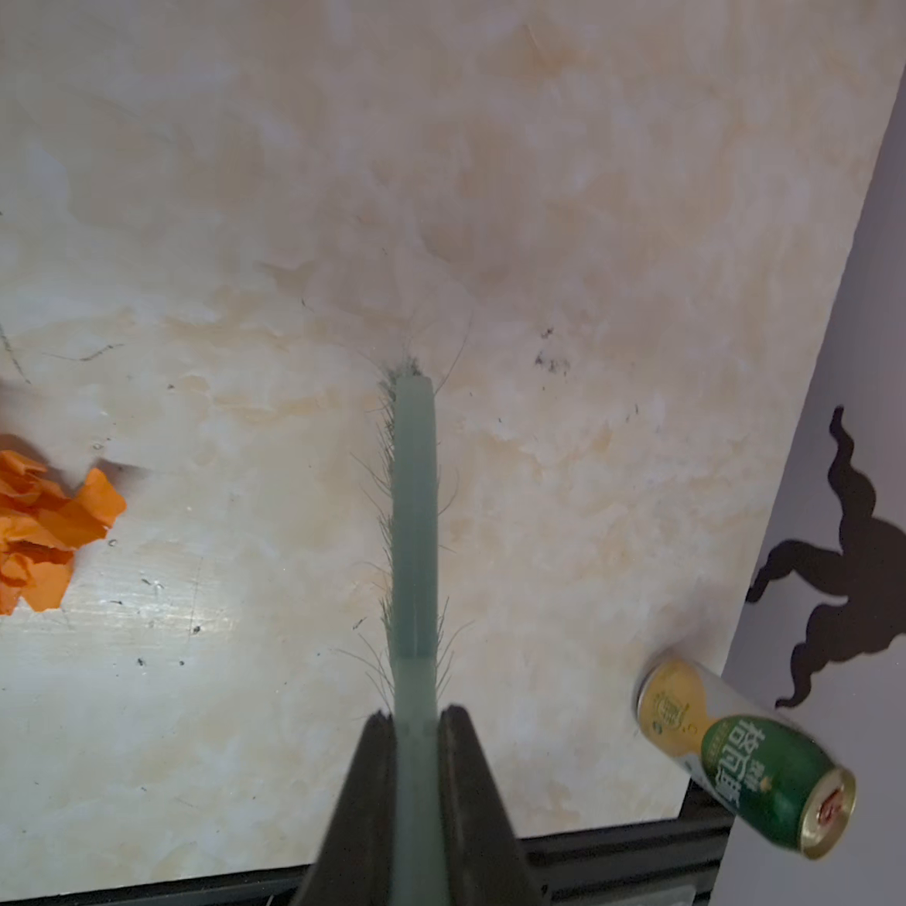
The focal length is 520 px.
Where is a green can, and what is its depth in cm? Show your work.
Position in the image: (760, 765)
Endpoints: (712, 793), (774, 716)
Size in pixels = sqrt((774 - 712)^2 + (793 - 716)^2) = 99 px
Real size ≈ 5.9 cm
Distance from the camera = focal length * real size / size in pixels = 520 * 5.9 / 99 = 31.0 cm
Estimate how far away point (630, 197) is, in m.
0.314
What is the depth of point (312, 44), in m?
0.228
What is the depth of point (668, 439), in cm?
36.1
